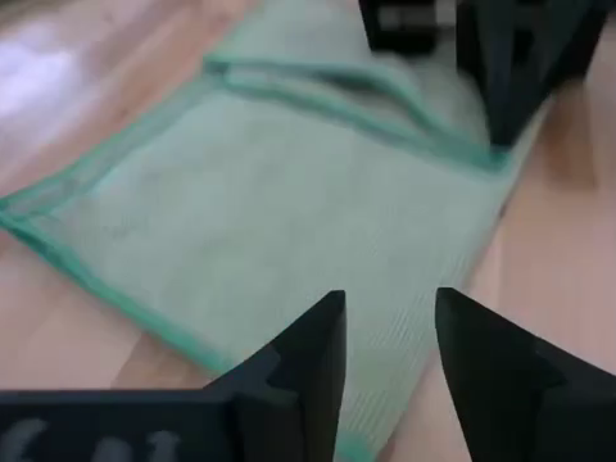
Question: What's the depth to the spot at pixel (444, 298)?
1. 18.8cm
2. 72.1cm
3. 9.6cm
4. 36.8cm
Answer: 3. 9.6cm

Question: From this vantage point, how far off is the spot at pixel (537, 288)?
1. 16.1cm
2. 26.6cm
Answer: 1. 16.1cm

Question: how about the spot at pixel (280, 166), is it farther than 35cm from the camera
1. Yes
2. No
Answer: 2. No

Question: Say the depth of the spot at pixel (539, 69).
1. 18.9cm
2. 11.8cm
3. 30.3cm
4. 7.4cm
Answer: 1. 18.9cm

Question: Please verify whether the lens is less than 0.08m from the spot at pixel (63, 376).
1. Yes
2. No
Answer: 2. No

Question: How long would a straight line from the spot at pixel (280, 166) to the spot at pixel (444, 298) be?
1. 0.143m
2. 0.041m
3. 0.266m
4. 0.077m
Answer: 1. 0.143m

